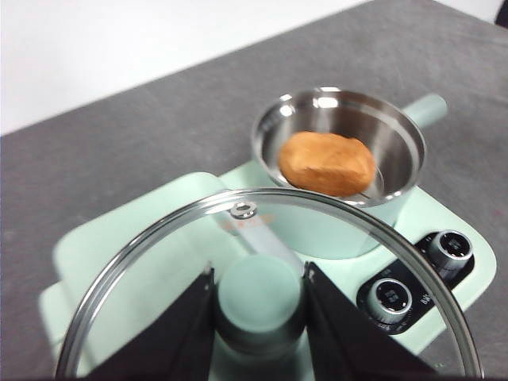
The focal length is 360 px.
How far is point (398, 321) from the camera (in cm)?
30.5
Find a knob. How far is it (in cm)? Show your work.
Location: (389, 298)
Endpoints: (379, 321), (399, 281)
Size in the image = √((399 - 379)² + (321 - 281)²) = 45 px
True size ≈ 3.7 cm
Depth = focal length · true size / size in the image = 360 · 3.7 / 45 = 29.6 cm
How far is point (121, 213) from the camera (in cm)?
34.3
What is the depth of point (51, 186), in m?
0.479
